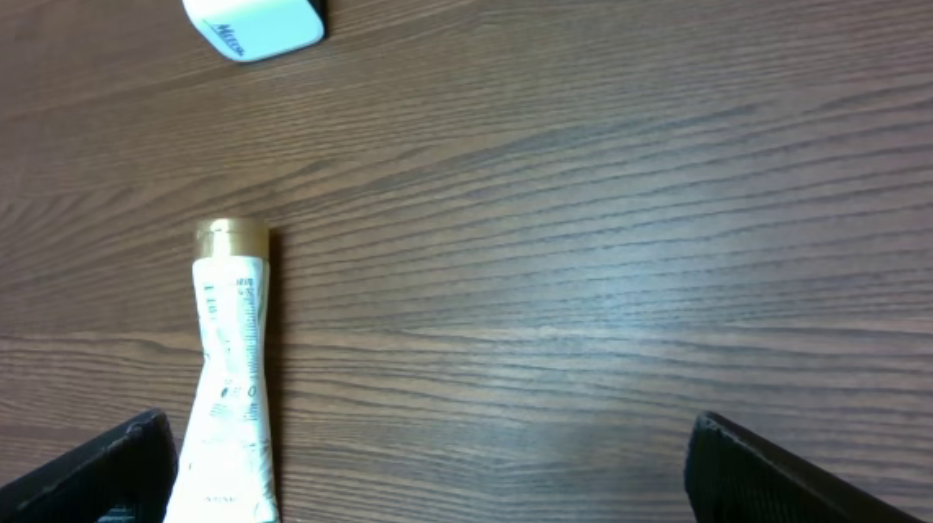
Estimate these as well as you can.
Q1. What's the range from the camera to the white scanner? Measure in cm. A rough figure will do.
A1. 36 cm

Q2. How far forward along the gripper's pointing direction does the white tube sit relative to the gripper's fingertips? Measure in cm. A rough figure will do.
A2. 15 cm

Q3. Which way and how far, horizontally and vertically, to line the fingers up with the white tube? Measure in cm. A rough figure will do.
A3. 12 cm left, 19 cm down

